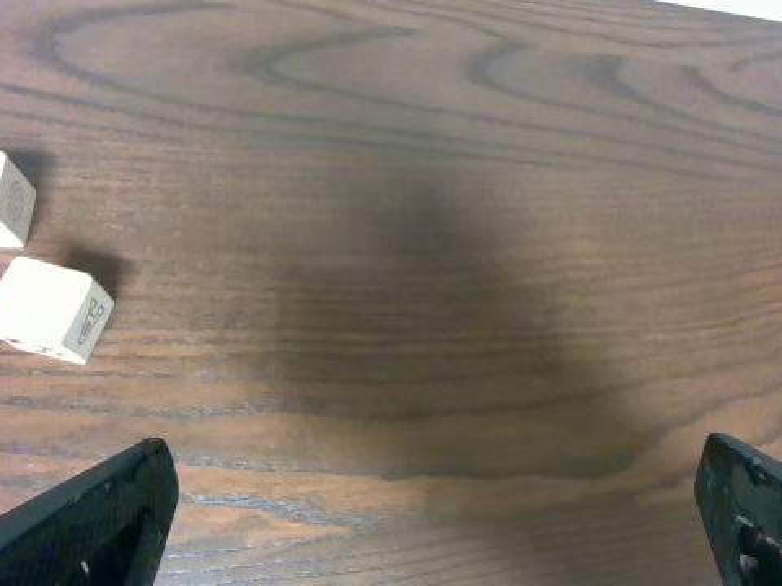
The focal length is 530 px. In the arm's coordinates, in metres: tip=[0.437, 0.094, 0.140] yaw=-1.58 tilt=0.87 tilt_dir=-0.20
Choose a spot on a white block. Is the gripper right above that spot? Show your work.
White block: pixel (48, 308)
Going straight down, the gripper lands at: (351, 509)
Offset right in the image ≈ -0.123 m
Offset up in the image ≈ 0.068 m
Image right, in the arm's axes = (cos(yaw), sin(yaw)) = (cos(-1.58), sin(-1.58)) = (-0.009, -1.000)
Image up, in the arm's axes = (-sin(yaw), cos(yaw)) = (1.000, -0.009)
Move = offset right * image right + offset up * image up = -0.123 * (-0.009, -1.000) + 0.068 * (1.000, -0.009) = (0.069, 0.122) m
New position = tip + move = (0.437, 0.094) + (0.069, 0.122) = (0.506, 0.216) m
Length of the move = sqrt(0.069^2 + 0.122^2) = 0.140 m
Lined up (within 0.02 m)? 0.140 >= 0.02, so no
